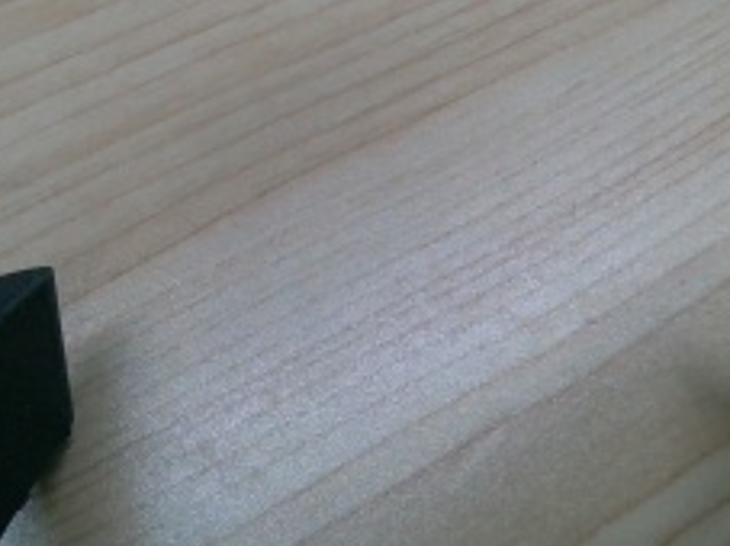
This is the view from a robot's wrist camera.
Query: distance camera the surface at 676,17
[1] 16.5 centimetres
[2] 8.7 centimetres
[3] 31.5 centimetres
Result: 1
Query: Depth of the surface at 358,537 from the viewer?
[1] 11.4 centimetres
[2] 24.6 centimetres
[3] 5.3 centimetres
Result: 1
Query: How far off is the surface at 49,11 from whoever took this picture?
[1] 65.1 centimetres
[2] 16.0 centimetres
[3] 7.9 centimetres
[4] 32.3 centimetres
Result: 2
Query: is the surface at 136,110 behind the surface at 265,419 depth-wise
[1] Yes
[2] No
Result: 1
